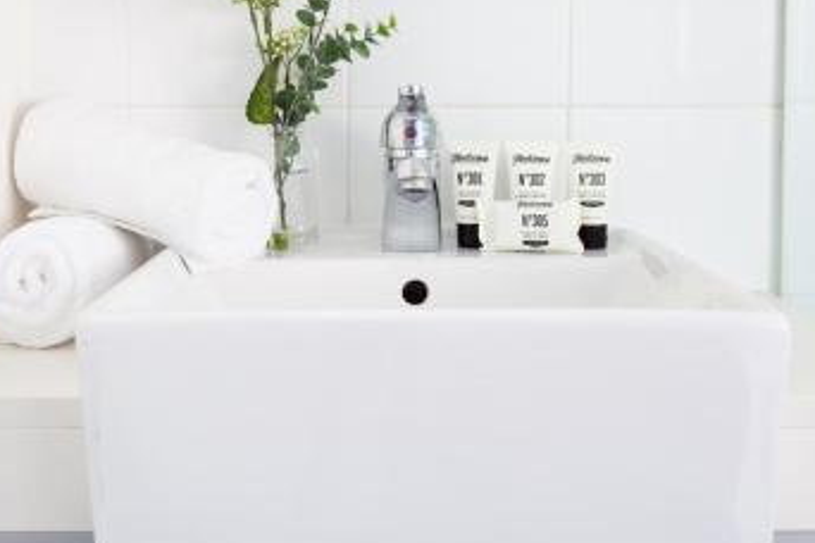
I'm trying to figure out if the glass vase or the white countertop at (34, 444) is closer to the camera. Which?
Checking the glass vase against the white countertop at (34, 444), the one with less depth is the white countertop.
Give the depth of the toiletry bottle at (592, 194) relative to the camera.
Judging by eye, the toiletry bottle at (592, 194) is 2.12 metres from the camera.
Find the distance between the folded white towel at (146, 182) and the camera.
From the lens, the folded white towel at (146, 182) is about 2.00 metres away.
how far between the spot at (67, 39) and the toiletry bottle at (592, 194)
Going straight from the spot at (67, 39) to the toiletry bottle at (592, 194) covers 0.65 metres.
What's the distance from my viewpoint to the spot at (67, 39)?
The camera is separated from the spot at (67, 39) by 2.25 metres.
